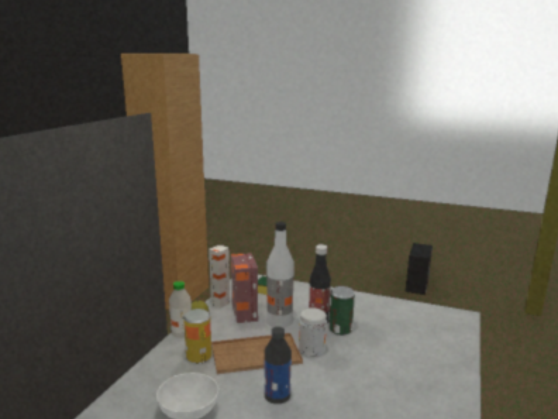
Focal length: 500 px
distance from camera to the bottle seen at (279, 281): 1.35 metres
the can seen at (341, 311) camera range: 1.33 metres
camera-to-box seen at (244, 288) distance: 1.39 metres
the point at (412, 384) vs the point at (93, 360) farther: the point at (93, 360)
